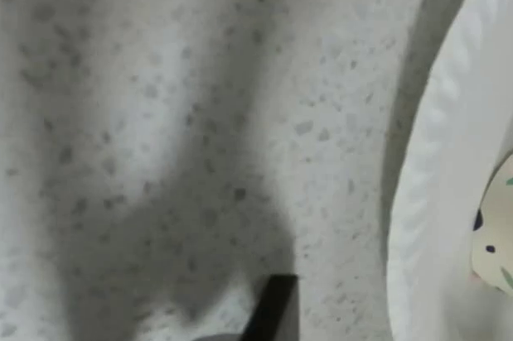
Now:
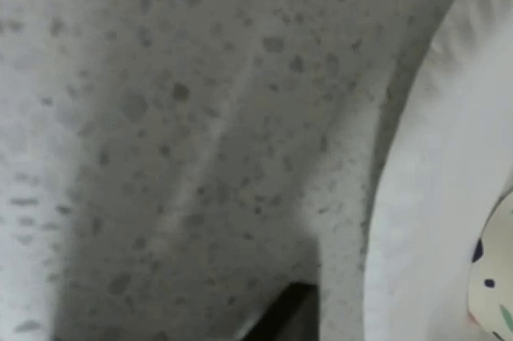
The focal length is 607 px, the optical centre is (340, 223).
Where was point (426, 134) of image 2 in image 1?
[429, 145]
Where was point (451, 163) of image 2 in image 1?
[452, 159]
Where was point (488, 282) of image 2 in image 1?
[489, 248]
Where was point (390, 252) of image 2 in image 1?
[410, 251]
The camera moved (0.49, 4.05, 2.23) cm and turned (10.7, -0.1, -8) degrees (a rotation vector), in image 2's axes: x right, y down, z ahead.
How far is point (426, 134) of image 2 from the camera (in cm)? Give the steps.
Same point in image 1: (429, 145)
Lens distortion: small
Without the rotation = (429, 145) rotated by (-10.7, 0.1, 8) degrees = (432, 272)
Parallax in y = 272 − 134 = 138 px
Pixels from centre = 272 − 223 = 49 px
Depth = (focal length × move down − pixels from centre × move ahead) / parallax = (607 × 4.05 − 49 × 2.23) / 138 = (2458.35 − 109.27) / 138 = 2349.08 / 138 = 17.0 cm
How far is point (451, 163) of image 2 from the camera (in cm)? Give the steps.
Same point in image 1: (452, 159)
Lens distortion: small
Without the rotation = (452, 159) rotated by (-10.7, 0.1, 8) degrees = (453, 289)
Parallax in y = 289 − 163 = 126 px
Pixels from centre = 289 − 223 = 66 px
Depth = (focal length × move down − pixels from centre × move ahead) / parallax = (607 × 4.05 − 66 × 2.23) / 126 = (2458.35 − 147.18) / 126 = 2311.17 / 126 = 18.3 cm
